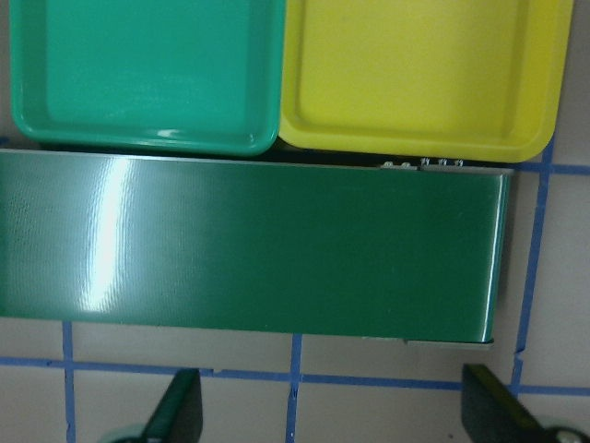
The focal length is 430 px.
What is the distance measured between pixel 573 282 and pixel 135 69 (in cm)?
49.0

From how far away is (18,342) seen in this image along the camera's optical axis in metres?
0.463

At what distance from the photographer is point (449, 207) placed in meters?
0.365

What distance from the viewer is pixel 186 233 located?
0.373 m

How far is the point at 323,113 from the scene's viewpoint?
0.417 m

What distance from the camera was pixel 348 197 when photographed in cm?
36.5

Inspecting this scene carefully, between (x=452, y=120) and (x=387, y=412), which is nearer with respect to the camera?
(x=452, y=120)

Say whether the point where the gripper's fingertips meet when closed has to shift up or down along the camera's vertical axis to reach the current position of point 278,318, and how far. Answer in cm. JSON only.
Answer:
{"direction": "down", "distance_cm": 2.9}

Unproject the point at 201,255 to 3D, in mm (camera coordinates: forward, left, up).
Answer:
(375, 84, -29)

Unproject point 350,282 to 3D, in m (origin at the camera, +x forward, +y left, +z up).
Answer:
(0.377, -0.047, -0.054)

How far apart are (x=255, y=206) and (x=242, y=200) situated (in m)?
0.012

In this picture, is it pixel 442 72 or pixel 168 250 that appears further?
pixel 442 72

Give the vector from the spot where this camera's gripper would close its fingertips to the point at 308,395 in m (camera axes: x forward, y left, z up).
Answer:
(0.308, -0.001, -0.132)

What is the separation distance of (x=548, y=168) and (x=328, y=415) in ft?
1.132

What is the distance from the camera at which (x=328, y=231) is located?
37.0 centimetres

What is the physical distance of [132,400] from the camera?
1.551 feet

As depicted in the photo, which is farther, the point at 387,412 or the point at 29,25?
the point at 387,412

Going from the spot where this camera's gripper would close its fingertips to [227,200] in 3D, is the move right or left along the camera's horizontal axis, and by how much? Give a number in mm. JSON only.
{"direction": "left", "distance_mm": 71}

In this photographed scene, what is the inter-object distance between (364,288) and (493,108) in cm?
21.6

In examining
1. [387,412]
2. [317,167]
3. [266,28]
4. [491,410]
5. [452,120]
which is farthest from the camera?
[387,412]

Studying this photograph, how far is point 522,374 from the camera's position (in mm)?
462

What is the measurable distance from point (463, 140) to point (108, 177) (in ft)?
1.058

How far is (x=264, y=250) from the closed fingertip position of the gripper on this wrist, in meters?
0.220

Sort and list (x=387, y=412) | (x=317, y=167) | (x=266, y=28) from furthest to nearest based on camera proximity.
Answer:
(x=387, y=412)
(x=266, y=28)
(x=317, y=167)

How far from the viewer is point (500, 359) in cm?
45.9

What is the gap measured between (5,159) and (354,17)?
0.335 meters

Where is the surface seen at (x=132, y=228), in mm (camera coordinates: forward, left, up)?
(372, 143, -6)
